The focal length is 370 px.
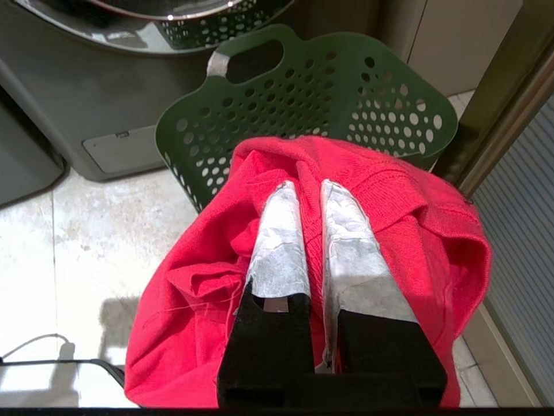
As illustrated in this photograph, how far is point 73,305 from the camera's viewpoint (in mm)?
715

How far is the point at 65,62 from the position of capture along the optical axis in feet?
1.90

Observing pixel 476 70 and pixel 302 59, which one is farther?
pixel 476 70

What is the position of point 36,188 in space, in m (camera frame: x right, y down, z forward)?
(-0.520, -0.042, 0.809)

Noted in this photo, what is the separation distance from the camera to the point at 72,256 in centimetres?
76.6

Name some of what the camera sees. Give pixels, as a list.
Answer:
- red garment (385, 197)

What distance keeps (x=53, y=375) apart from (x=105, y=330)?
28.0cm

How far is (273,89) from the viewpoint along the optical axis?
2.029ft

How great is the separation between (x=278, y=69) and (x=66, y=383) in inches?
20.05

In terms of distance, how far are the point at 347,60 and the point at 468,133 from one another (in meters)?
0.24

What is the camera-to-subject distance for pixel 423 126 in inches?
22.84

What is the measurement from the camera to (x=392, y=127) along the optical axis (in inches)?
25.28

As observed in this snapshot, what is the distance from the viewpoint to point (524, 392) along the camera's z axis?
56.2 cm

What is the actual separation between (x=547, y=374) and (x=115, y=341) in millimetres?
684

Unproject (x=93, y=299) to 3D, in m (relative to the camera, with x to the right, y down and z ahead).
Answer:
(-0.352, 0.175, 0.719)

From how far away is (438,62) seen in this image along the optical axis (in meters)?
0.80

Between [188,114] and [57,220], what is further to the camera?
[57,220]
